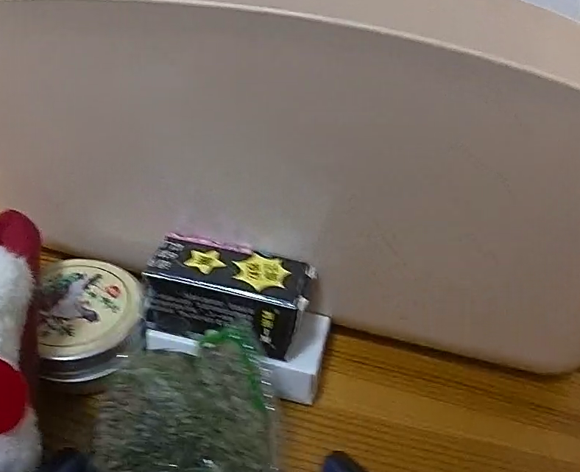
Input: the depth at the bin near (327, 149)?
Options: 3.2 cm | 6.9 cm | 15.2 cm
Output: 15.2 cm
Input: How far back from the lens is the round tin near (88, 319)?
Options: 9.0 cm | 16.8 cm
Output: 16.8 cm
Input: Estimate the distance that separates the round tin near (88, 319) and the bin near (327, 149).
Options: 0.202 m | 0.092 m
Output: 0.092 m
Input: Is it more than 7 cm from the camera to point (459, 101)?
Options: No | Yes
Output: Yes
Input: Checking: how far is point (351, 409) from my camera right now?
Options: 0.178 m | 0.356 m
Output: 0.178 m
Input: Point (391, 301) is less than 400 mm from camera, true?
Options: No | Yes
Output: Yes
